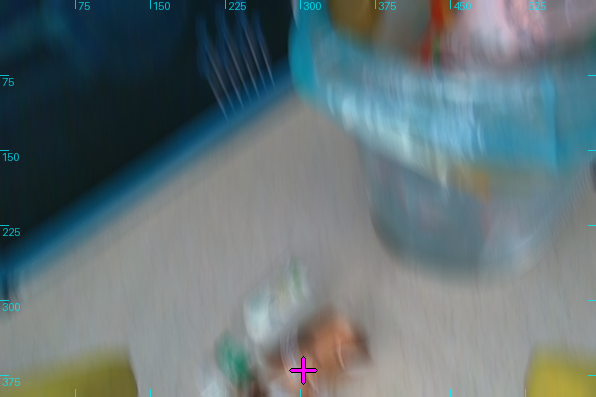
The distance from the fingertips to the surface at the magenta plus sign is 292 mm.
